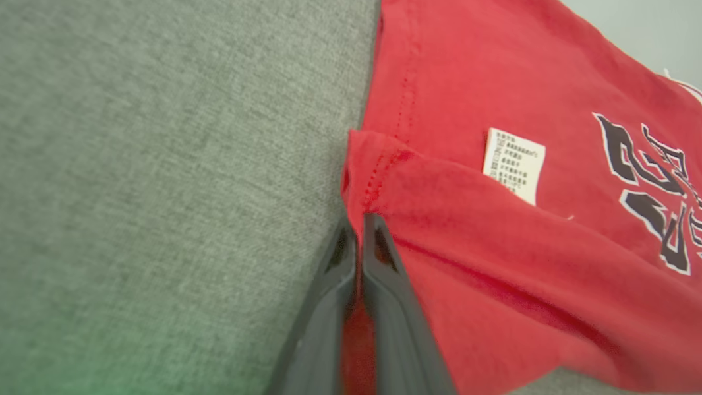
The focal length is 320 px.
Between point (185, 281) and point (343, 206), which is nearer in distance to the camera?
point (185, 281)

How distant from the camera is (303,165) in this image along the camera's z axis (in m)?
0.09

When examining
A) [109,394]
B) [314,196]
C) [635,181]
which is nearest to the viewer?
[109,394]

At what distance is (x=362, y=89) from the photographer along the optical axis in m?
0.10

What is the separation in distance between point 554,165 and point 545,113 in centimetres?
2.7

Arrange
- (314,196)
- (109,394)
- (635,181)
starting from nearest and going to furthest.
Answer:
(109,394) < (314,196) < (635,181)

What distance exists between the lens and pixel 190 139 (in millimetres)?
75

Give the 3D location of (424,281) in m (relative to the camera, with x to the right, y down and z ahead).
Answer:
(0.021, 0.025, 0.095)

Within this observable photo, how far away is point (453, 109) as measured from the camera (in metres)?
0.12

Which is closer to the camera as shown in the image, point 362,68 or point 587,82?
point 362,68

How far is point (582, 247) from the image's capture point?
0.12m

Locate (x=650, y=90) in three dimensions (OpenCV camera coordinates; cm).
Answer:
(22.8, -8.2, 23.3)

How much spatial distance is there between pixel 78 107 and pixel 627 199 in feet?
0.73

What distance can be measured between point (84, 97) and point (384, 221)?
0.256 ft

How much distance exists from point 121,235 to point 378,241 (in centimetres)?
5.9

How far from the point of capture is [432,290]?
0.311 feet

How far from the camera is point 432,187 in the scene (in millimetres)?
101

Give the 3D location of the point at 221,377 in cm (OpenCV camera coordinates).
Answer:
(-2.8, 3.8, 6.8)

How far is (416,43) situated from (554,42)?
0.11 m

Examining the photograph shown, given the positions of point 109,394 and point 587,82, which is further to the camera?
point 587,82

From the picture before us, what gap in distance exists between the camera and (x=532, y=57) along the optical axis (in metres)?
0.16

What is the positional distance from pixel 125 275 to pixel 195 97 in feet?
0.14

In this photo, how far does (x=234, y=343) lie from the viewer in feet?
0.23
